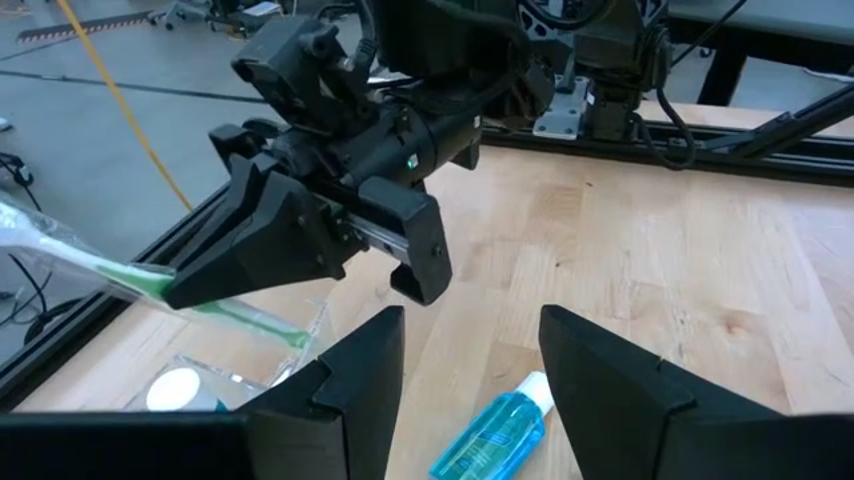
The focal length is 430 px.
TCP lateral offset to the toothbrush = left by 13.5 cm
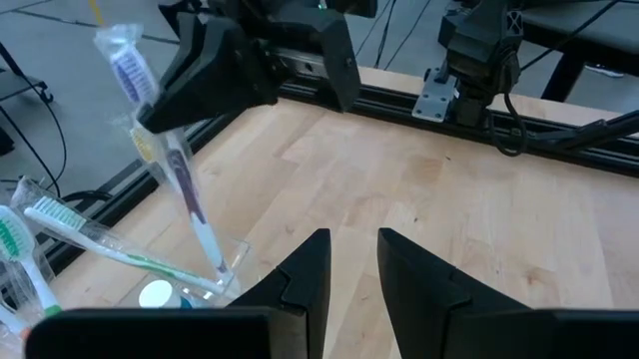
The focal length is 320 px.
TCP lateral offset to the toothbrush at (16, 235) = left by 18.0 cm
